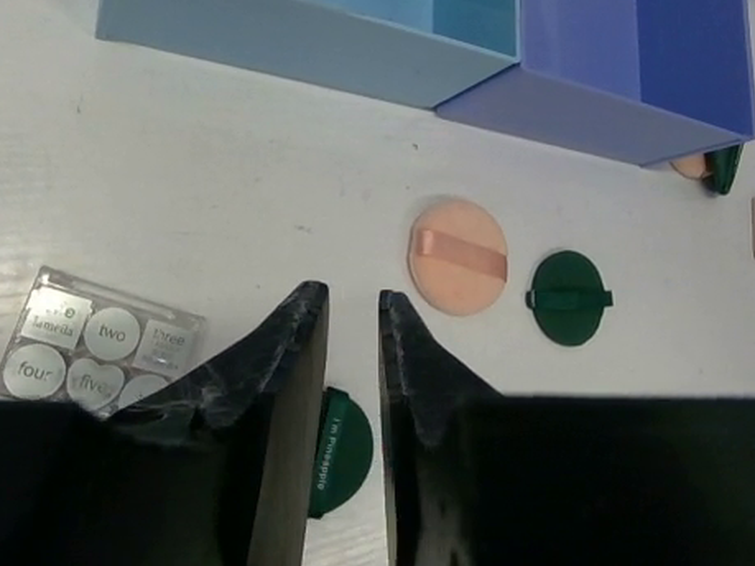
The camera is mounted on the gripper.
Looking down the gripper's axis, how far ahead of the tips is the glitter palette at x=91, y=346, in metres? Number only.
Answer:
0.036
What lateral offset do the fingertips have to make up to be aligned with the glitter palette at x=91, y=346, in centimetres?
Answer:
left by 10.0
